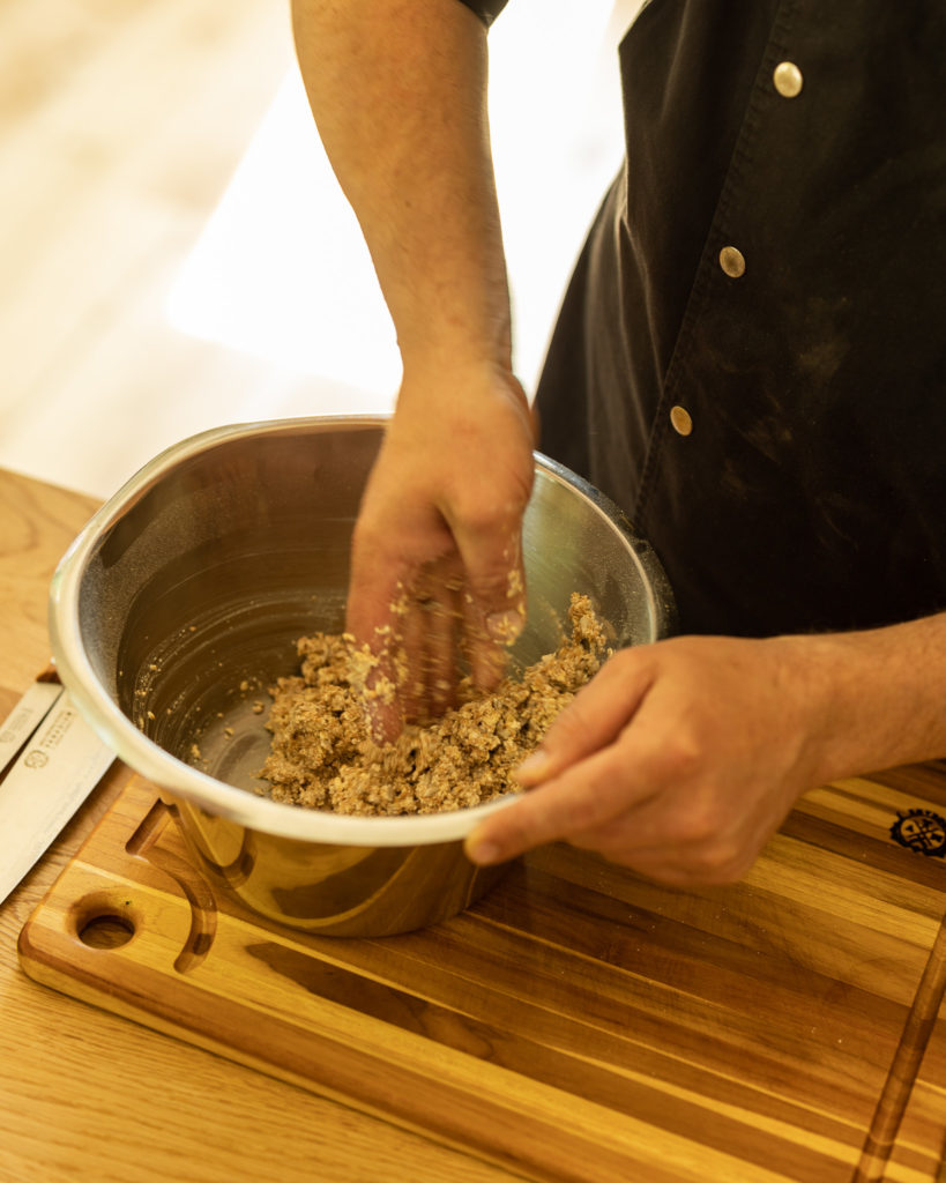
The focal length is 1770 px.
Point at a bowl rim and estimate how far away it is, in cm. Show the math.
Pixel: (229, 793)
Opposite edges: (53, 660), (673, 623)
Apparent size = √((673 - 53)² + (660 - 623)²) = 621 px
Real size ≈ 25.1 cm
Depth = focal length × real size / apparent size = 1770 × 25.1 / 621 = 71.5 cm
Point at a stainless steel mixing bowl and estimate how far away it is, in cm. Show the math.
Pixel: (239, 625)
Opposite edges: (54, 634), (669, 630)
Apparent size = √((669 - 54)² + (634 - 630)²) = 615 px
Real size ≈ 30.0 cm
Depth = focal length × real size / apparent size = 1770 × 30.0 / 615 = 86.3 cm
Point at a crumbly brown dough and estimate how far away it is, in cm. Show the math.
Pixel: (418, 752)
Opposite edges: (262, 767), (598, 668)
Apparent size = √((598 - 262)² + (767 - 668)²) = 350 px
Real size ≈ 16.8 cm
Depth = focal length × real size / apparent size = 1770 × 16.8 / 350 = 85.0 cm
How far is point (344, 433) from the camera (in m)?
0.895
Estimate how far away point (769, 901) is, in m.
0.843
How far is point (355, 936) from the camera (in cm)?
80.5
